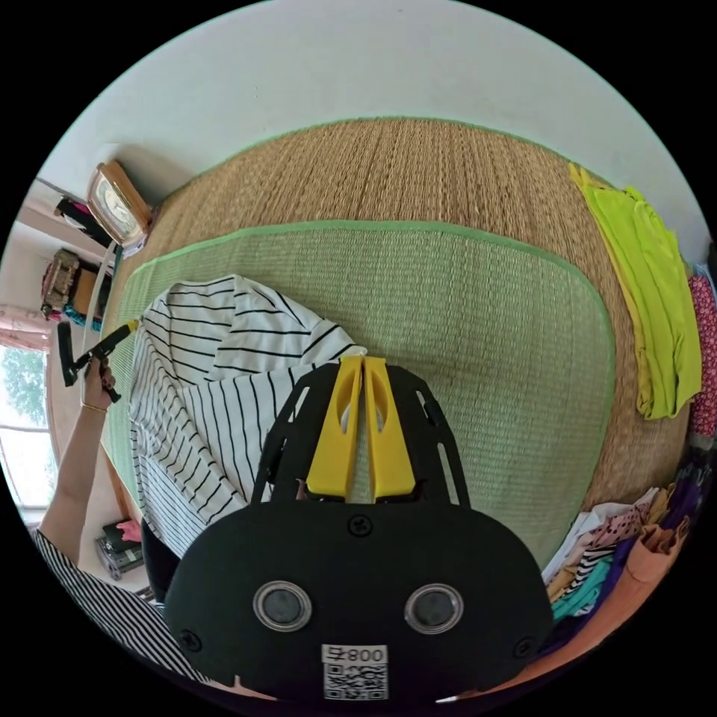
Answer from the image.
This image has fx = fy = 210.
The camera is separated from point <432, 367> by 7.4 in.
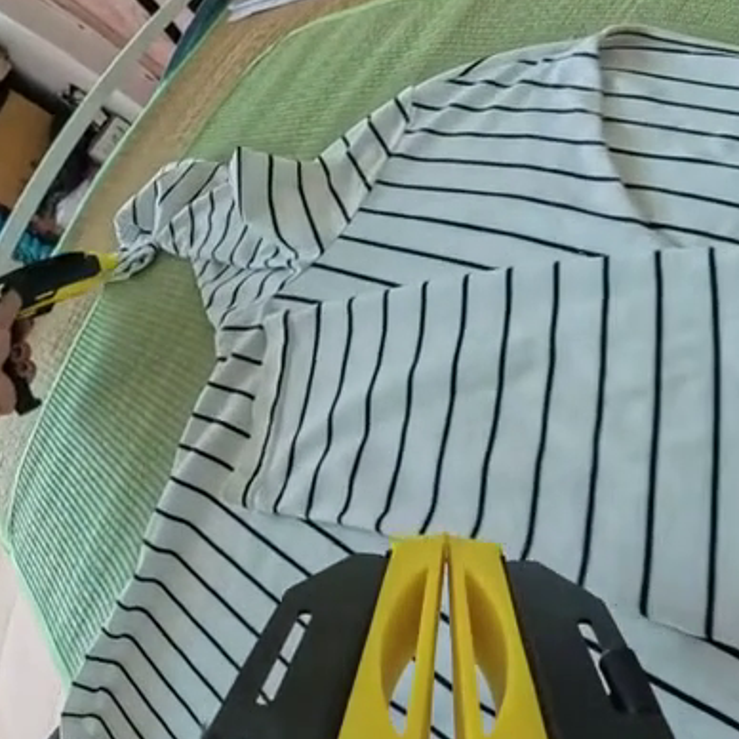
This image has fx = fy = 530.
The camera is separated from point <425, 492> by 9.6 in.
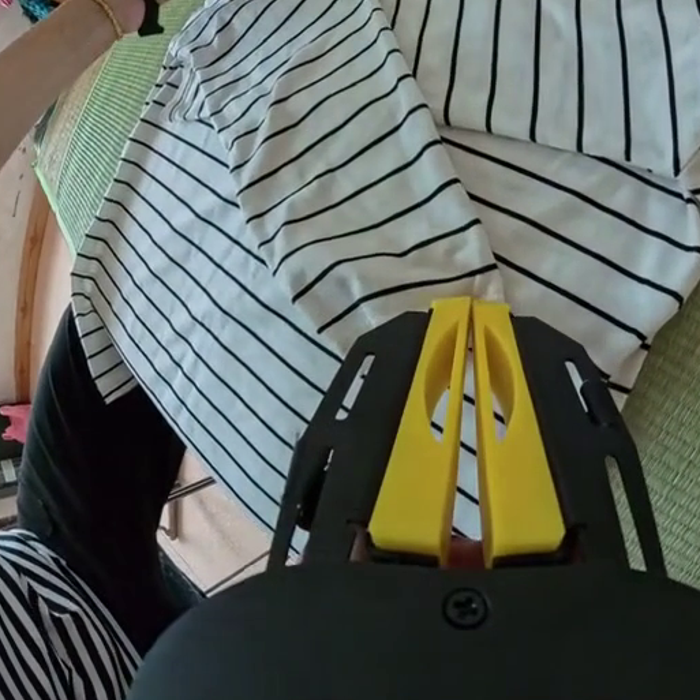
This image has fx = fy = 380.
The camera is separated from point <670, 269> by 5.2 in.
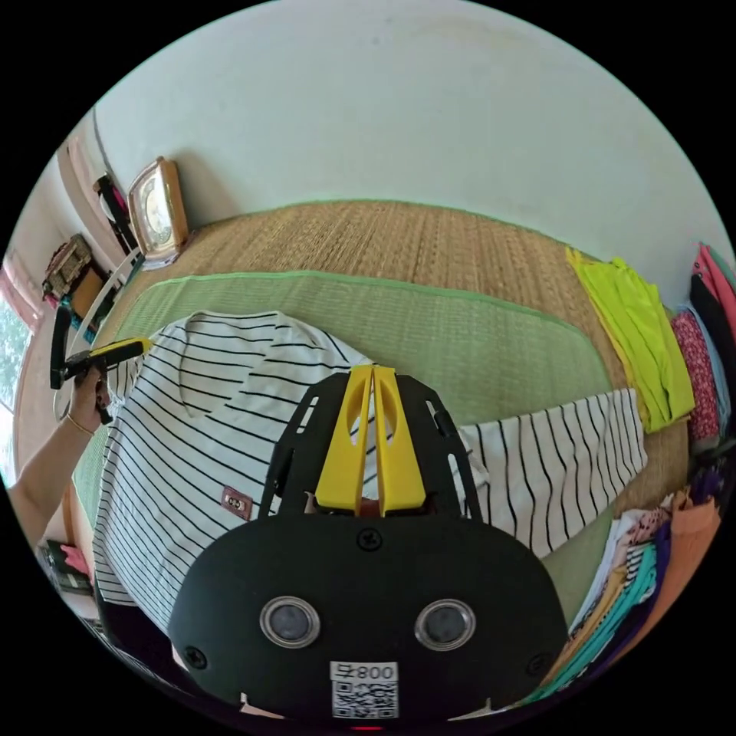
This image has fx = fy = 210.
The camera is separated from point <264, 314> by 11.8 in.
